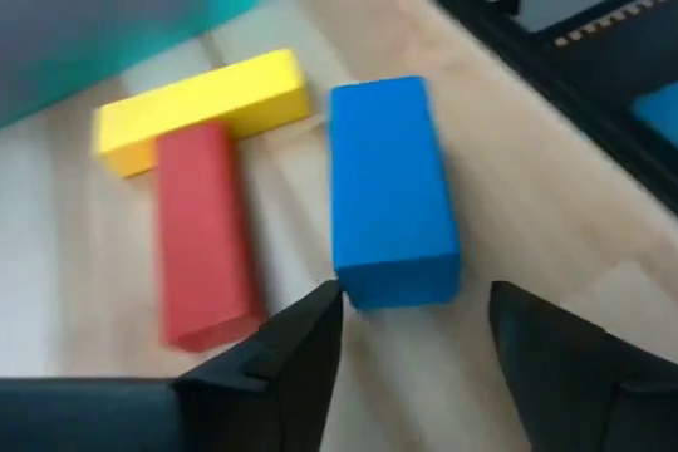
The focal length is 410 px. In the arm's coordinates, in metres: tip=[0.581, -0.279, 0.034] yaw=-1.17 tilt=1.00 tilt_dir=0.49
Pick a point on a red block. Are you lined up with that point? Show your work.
Red block: pixel (212, 308)
Where the gripper would land if lowered straight down: (420, 301)
Offset right in the picture ≈ -0.054 m
Offset up in the picture ≈ -0.002 m
Picture right, in the arm's axes = (cos(yaw), sin(yaw)) = (cos(-1.17), sin(-1.17)) = (0.390, -0.921)
Picture up, in the arm's axes = (-sin(yaw), cos(yaw)) = (0.921, 0.390)
Move = offset right * picture right + offset up * picture up = -0.054 * (0.390, -0.921) + (-0.002) * (0.921, 0.390) = (-0.023, 0.049) m
Target = tip + move = (0.581, -0.279) + (-0.023, 0.049) = (0.558, -0.230) m
Distance to move = sqrt((-0.023)^2 + 0.049^2) = 0.054 m
Lined up (within 0.02 m)? 0.054 >= 0.02, so no
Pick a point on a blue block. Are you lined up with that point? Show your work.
Blue block: pixel (394, 227)
Where the gripper would land if lowered straight down: (420, 301)
Offset right in the picture ≈ -0.004 m
Offset up in the picture ≈ 0.008 m
Picture right, in the arm's axes = (cos(yaw), sin(yaw)) = (cos(-1.17), sin(-1.17)) = (0.390, -0.921)
Picture up, in the arm's axes = (-sin(yaw), cos(yaw)) = (0.921, 0.390)
Move = offset right * picture right + offset up * picture up = -0.004 * (0.390, -0.921) + 0.008 * (0.921, 0.390) = (0.006, 0.007) m
Target = tip + move = (0.581, -0.279) + (0.006, 0.007) = (0.587, -0.272) m
Distance to move = sqrt(0.006^2 + 0.007^2) = 0.009 m
Lined up (within 0.02 m)? 0.009 < 0.02, so yes
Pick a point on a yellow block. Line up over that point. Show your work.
Yellow block: pixel (249, 94)
Where the gripper would land if lowered straight down: (420, 301)
Offset right in the picture ≈ -0.057 m
Offset up in the picture ≈ 0.076 m
Picture right, in the arm's axes = (cos(yaw), sin(yaw)) = (cos(-1.17), sin(-1.17)) = (0.390, -0.921)
Picture up, in the arm's axes = (-sin(yaw), cos(yaw)) = (0.921, 0.390)
Move = offset right * picture right + offset up * picture up = -0.057 * (0.390, -0.921) + 0.076 * (0.921, 0.390) = (0.048, 0.082) m
Target = tip + move = (0.581, -0.279) + (0.048, 0.082) = (0.629, -0.197) m
Distance to move = sqrt(0.048^2 + 0.082^2) = 0.095 m
Already lined up (within 0.02 m)? 0.095 >= 0.02, so no
